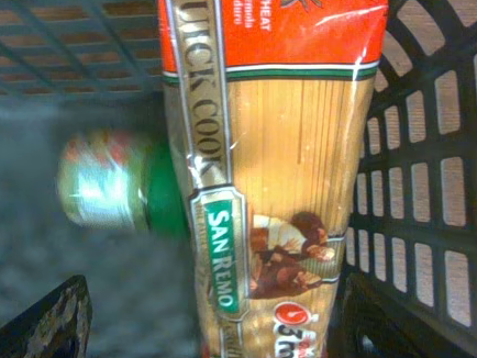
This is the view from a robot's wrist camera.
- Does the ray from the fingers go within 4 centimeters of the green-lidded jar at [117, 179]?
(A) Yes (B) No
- B
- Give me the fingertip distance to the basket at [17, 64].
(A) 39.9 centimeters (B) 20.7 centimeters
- B
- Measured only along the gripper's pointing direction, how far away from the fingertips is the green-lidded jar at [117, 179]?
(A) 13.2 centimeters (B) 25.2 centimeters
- A
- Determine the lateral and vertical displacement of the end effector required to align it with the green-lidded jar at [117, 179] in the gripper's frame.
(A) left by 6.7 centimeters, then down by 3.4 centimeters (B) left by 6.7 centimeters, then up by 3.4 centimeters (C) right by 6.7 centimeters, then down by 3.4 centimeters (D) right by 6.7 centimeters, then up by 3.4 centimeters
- A
